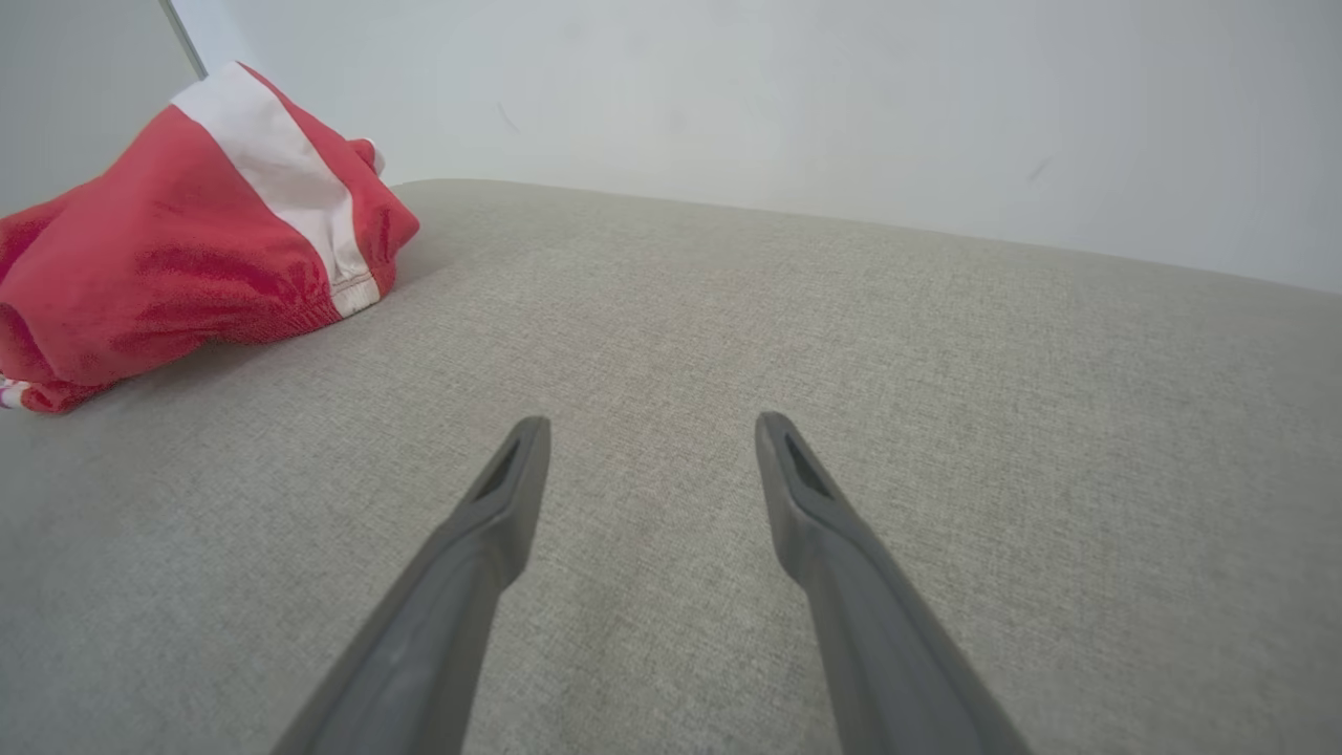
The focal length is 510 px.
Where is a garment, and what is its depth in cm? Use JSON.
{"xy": [178, 253], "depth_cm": 21.6}
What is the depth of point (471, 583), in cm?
7.4
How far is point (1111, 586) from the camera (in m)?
0.125
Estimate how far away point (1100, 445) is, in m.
0.157
